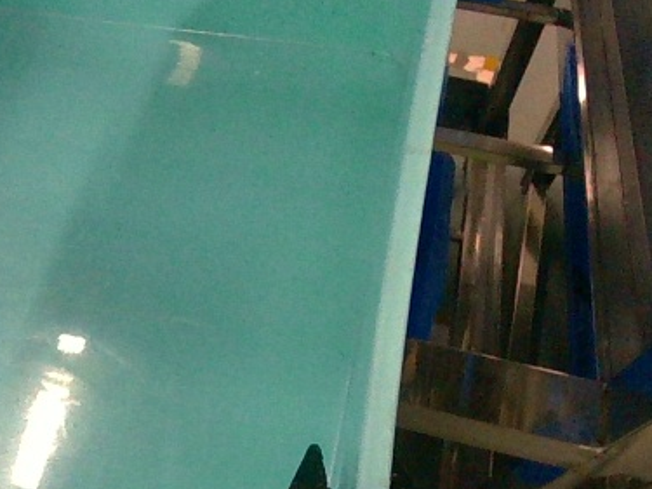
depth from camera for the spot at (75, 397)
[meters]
Depth: 0.186 meters.
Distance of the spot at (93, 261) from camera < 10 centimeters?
No
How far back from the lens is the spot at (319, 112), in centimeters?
About 22.7 centimeters from the camera.
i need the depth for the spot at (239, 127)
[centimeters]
I'd say 22.6 centimeters.
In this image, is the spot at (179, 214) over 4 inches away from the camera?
Yes
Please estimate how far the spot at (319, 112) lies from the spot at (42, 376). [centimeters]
11.6 centimeters or so.
